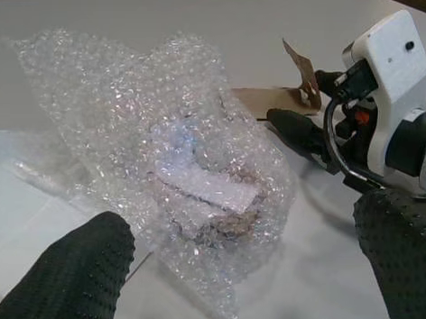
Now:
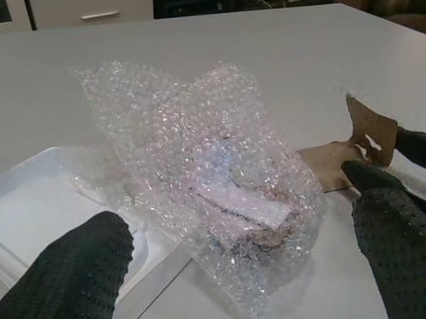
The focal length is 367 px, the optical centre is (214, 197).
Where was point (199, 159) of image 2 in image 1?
[157, 141]
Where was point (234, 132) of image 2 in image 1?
[195, 109]
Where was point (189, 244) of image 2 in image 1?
[148, 236]
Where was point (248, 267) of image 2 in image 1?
[213, 257]
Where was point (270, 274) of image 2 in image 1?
[237, 262]
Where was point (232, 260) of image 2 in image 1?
[195, 251]
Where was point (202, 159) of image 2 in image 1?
[161, 140]
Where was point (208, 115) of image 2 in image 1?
[166, 91]
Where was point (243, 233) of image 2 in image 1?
[206, 221]
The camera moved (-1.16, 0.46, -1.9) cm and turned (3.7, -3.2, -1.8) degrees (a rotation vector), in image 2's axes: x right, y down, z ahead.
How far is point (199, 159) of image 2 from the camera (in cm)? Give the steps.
Same point in image 1: (157, 141)
Lens distortion: small
Without the rotation = (157, 141) rotated by (-3.7, 3.2, 1.8) degrees = (180, 164)
Parallax in x = 180 - 199 = -19 px
Pixels from centre = 180 - 214 = -34 px
Depth = (focal length * move right - pixels from centre * move ahead) / parallax = (367 * (-1.16) - (-34) * (-1.9)) / (-19) = (-425.72 - 64.6) / (-19) = -490.32 / (-19) = 25.8 cm
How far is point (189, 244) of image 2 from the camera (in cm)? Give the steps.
Same point in image 1: (148, 236)
Lens distortion: small
Without the rotation = (148, 236) rotated by (-3.7, 3.2, 1.8) degrees = (167, 258)
Parallax in x = 167 - 189 = -22 px
Pixels from centre = 167 - 214 = -47 px
Depth = (focal length * move right - pixels from centre * move ahead) / parallax = (367 * (-1.16) - (-47) * (-1.9)) / (-22) = (-425.72 - 89.3) / (-22) = -515.02 / (-22) = 23.4 cm
